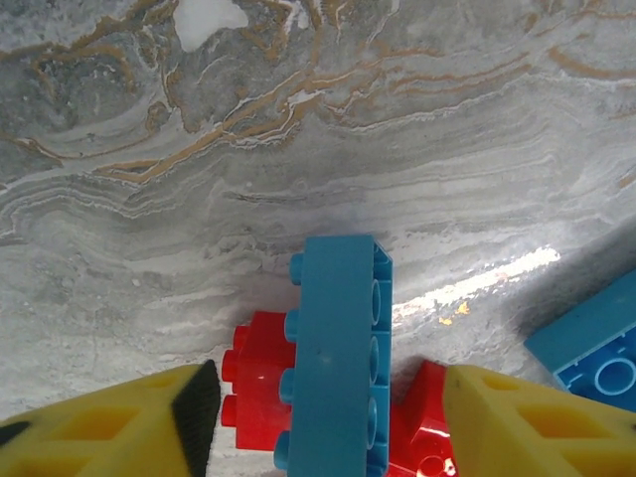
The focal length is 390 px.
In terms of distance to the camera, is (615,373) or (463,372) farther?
(615,373)

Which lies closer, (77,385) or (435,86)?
(435,86)

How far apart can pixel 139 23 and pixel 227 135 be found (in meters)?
0.04

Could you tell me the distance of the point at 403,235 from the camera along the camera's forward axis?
0.434ft

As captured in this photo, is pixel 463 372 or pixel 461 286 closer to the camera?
pixel 463 372

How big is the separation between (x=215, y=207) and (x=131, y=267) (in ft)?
0.12

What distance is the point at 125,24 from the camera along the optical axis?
115 mm

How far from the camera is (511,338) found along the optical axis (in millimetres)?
142

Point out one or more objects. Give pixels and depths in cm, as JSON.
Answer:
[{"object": "red brick", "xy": [256, 373], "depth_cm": 11.0}, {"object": "light blue brick", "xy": [338, 328], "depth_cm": 9.7}]

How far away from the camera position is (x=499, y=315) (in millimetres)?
140

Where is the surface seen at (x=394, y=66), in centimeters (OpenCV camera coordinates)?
(2.2, -5.3, 11.9)

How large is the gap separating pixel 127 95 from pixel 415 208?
9.8 centimetres

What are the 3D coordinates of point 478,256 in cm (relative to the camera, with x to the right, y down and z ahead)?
(5.4, 0.6, 13.4)

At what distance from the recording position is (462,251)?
5.27 inches

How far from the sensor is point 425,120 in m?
0.12

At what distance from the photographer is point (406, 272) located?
0.14 meters

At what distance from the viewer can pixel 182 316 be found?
0.14m
